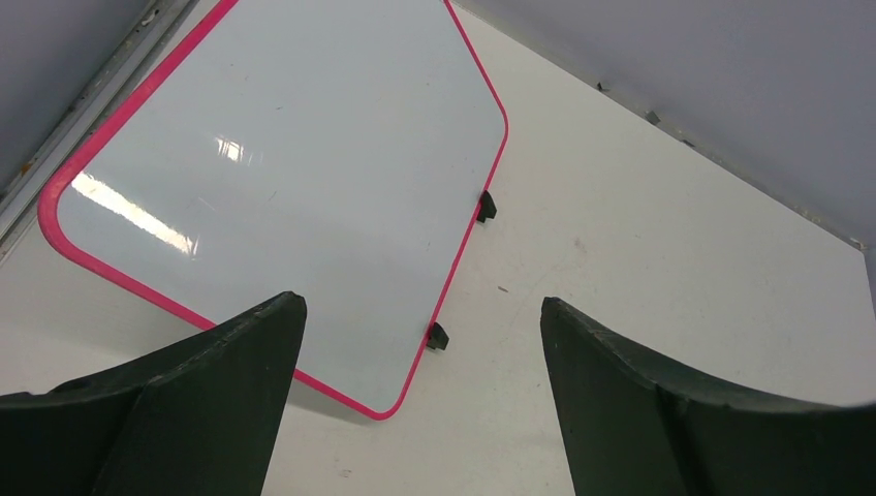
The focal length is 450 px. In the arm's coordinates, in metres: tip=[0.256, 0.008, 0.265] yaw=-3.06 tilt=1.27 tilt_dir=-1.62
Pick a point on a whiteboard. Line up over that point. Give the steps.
Whiteboard: at (284, 171)
Going straight down, the gripper lands at: (321, 362)
Error right in the image ≈ -0.043 m
Error up in the image ≈ 0.108 m
Image right, in the arm's axes = (cos(yaw), sin(yaw)) = (cos(-3.06), sin(-3.06)) = (-0.997, -0.082)
Image up, in the arm's axes = (-sin(yaw), cos(yaw)) = (0.082, -0.997)
Move = error right * image right + error up * image up = -0.043 * (-0.997, -0.082) + 0.108 * (0.082, -0.997) = (0.052, -0.104) m
Goal = tip + move = (0.256, 0.008) + (0.052, -0.104) = (0.308, -0.096) m
Distance to move = sqrt(0.052^2 + (-0.104)^2) = 0.116 m
Lined up already (within 0.02 m)? 0.116 >= 0.02, so no
